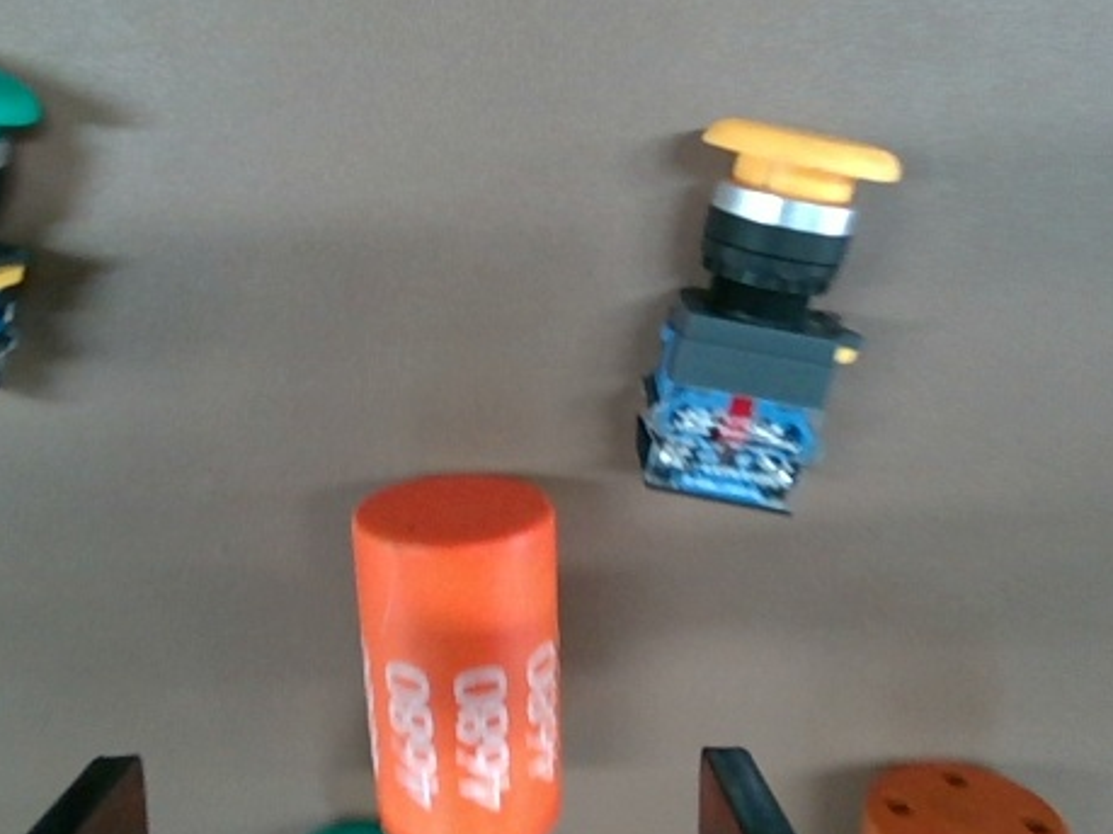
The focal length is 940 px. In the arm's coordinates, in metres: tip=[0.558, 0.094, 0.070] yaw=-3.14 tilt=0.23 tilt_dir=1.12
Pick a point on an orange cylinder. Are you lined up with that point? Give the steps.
Orange cylinder: at (457, 551)
Where the gripper would land: (457, 654)
Error right in the image: about 0.000 m
Error up in the image: about 0.023 m
Image right, in the arm's axes = (cos(yaw), sin(yaw)) = (cos(-3.14), sin(-3.14)) = (-1.000, -0.002)
Image up, in the arm's axes = (-sin(yaw), cos(yaw)) = (0.002, -1.000)
Move = error right * image right + error up * image up = 0.000 * (-1.000, -0.002) + 0.023 * (0.002, -1.000) = (0.000, -0.023) m
New position = tip + move = (0.558, 0.094) + (0.000, -0.023) = (0.558, 0.071) m
Distance to move = sqrt(0.000^2 + (-0.023)^2) = 0.023 m
Lined up (within 0.02 m)? 0.023 >= 0.02, so no
